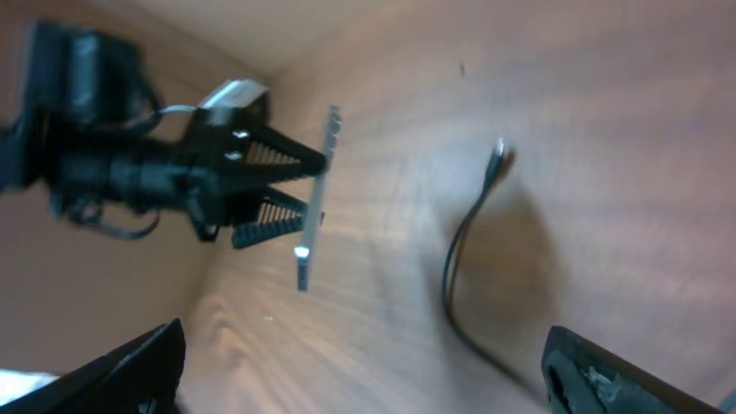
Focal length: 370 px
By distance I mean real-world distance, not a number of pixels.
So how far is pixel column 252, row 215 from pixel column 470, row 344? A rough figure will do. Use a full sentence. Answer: Measured in 3D, the distance from pixel column 252, row 215 to pixel column 470, row 344 is 0.21 m.
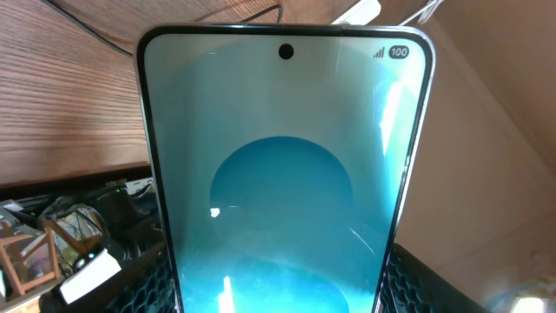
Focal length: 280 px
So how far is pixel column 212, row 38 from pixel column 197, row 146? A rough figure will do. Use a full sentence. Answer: Measured in 3D, the distance from pixel column 212, row 38 to pixel column 197, row 146 is 0.03 m.
